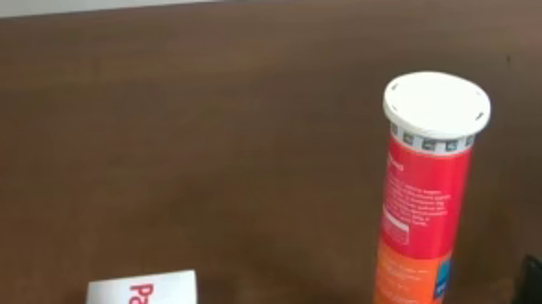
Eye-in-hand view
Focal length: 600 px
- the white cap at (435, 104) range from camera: 20 cm.
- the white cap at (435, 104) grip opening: 3 cm.
